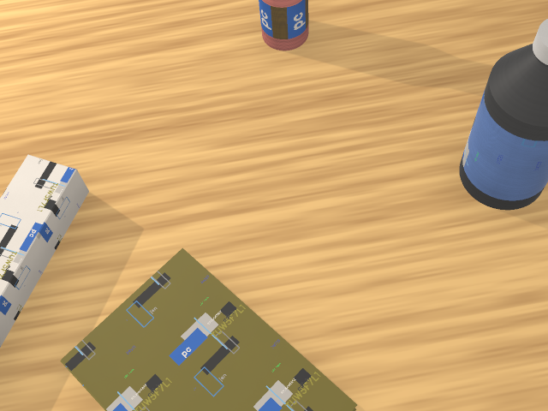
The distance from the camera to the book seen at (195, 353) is 47.8 centimeters.
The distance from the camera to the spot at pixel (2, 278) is 49.1 centimeters.
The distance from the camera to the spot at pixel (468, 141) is 52.1 centimeters.
